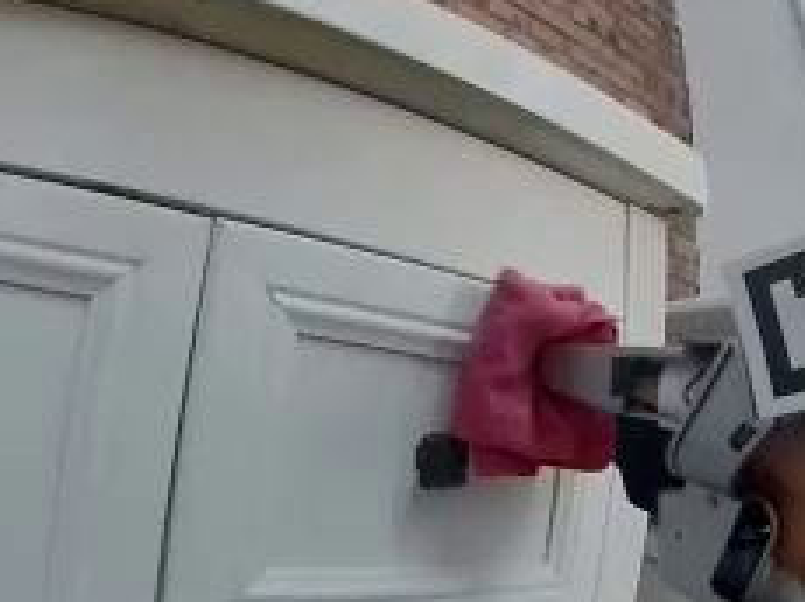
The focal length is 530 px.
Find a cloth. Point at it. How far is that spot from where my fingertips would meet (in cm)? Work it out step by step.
Where the fingertips would meet: at (363, 594), depth ≈ 11.0 cm
Cloth: at (512, 428), depth ≈ 28.1 cm
Ahead = object depth - fingertip depth = 28.1 - 11.0 = 17.1 cm
Right of the fingertips ≈ 9.4 cm
Down from the fingertips ≈ -1.1 cm
Distance = √(ahead² + right² + down²) = √(17.1² + 9.4² + (-1.1)²) = 19.5 cm
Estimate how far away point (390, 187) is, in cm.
29.8
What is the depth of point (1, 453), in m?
0.219
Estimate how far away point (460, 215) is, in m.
0.315
